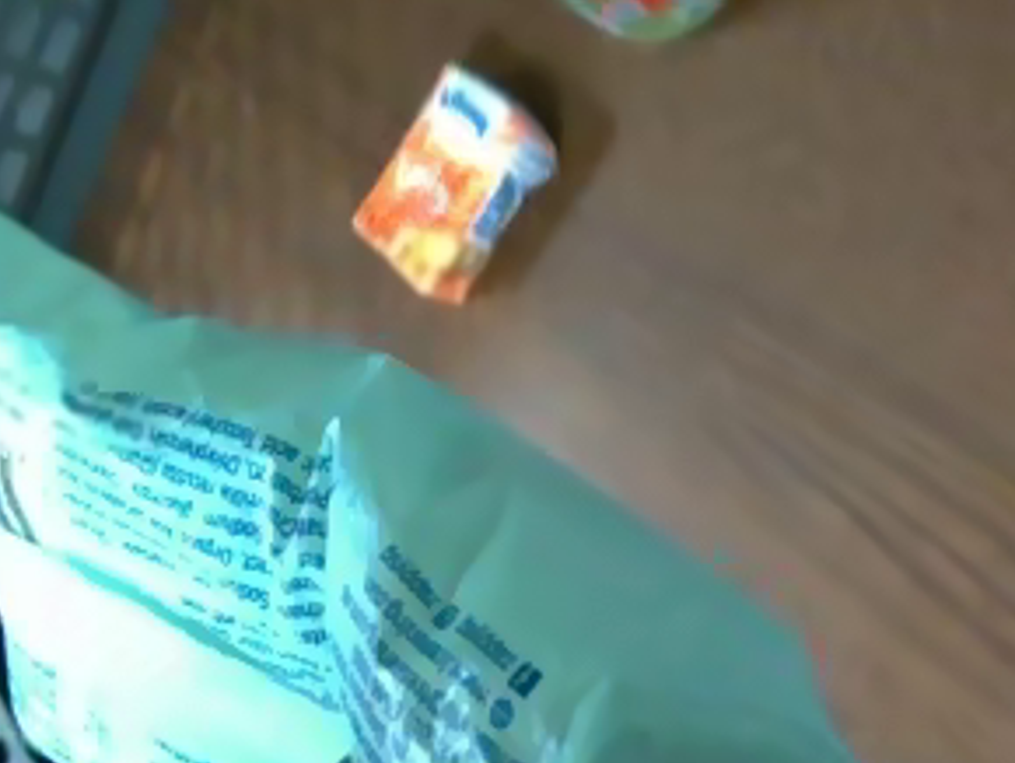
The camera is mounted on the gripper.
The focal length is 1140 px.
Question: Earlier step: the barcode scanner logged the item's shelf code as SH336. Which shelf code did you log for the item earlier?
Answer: Shelf code SH336.

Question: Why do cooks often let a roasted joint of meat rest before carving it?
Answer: Resting lets the juices settle back through the meat, so less runs out when it is cut.

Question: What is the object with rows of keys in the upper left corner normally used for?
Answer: It is normally used for typing text and commands into a computer.

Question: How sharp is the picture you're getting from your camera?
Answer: It is quite blurry, so the small print can't be read clearly.

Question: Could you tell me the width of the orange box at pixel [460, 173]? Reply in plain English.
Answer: About 7.7 centimeters, judging by the image.

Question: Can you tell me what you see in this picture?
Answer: A small orange and white box sits on a brown wood-grain surface, with a large pale teal printed package in front, part of a keyboard at the upper left and the edge of a roundish item at the top.

